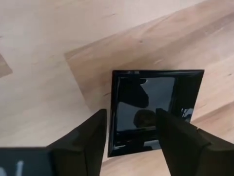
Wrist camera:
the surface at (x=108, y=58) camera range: 10 centimeters
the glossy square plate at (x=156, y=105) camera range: 10 centimeters
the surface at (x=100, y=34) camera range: 9 centimeters
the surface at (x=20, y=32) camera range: 8 centimeters
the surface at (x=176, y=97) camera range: 10 centimeters
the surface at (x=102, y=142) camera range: 9 centimeters
